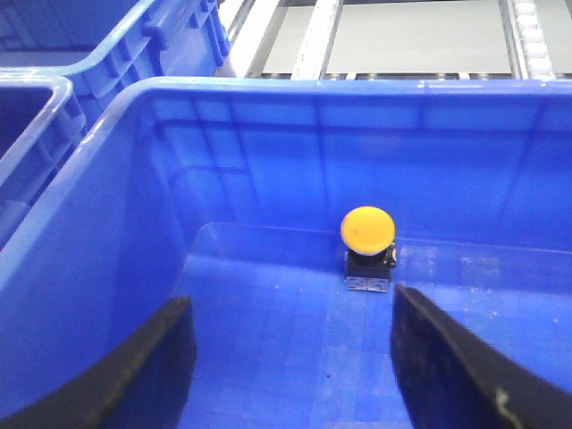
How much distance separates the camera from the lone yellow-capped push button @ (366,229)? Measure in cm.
30.4
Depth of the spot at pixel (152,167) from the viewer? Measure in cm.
33.6
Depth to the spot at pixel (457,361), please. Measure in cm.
7.9
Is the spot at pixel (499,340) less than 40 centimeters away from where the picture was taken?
Yes.
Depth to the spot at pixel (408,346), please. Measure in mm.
103
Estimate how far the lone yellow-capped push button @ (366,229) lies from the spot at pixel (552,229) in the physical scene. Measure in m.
0.148
